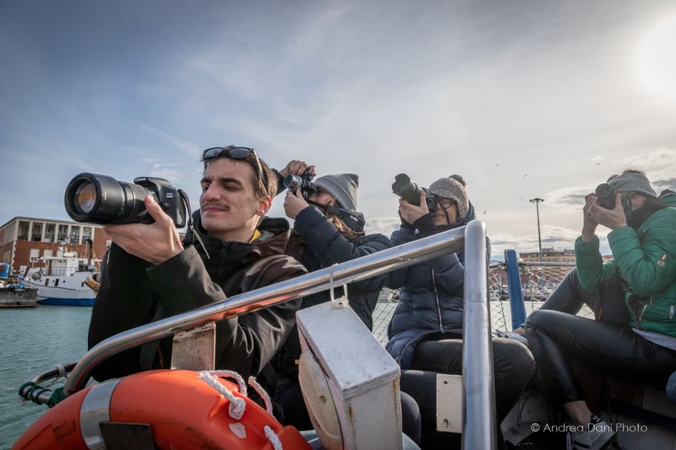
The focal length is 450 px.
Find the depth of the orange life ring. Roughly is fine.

87 centimetres.

